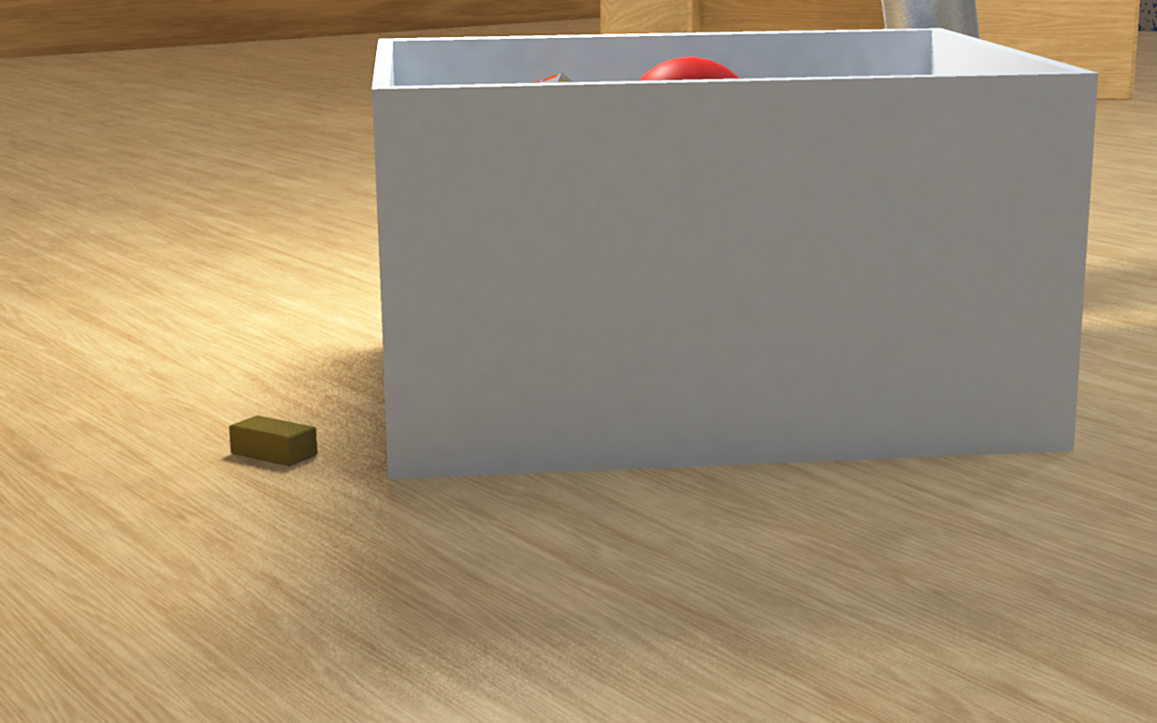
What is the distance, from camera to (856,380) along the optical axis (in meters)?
1.021

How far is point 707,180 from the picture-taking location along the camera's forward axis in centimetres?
98.2

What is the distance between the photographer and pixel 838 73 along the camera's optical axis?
49.91 inches

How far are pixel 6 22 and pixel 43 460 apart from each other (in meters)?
2.580

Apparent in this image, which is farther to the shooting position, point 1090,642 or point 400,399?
point 400,399

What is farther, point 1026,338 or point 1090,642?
point 1026,338

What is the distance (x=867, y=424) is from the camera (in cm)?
102.9

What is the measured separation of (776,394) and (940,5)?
1.443 feet

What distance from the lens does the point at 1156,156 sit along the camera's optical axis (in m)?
2.104

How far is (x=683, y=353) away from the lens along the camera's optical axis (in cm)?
100.7

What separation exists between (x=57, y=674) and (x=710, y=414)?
405mm

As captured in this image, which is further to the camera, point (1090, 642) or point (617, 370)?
point (617, 370)

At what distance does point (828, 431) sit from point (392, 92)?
314 millimetres

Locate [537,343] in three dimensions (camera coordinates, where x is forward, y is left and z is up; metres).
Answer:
(0.998, 0.023, 0.010)

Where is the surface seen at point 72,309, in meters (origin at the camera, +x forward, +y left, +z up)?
(1.417, 0.402, 0.041)

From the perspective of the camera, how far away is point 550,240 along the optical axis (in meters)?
0.983

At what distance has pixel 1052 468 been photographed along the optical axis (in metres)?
1.015

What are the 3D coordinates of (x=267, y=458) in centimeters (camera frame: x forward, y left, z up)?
(104.1, 18.2, -5.7)

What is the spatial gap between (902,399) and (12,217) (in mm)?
1102

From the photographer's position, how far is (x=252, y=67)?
3.208m

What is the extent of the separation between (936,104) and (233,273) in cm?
74.8
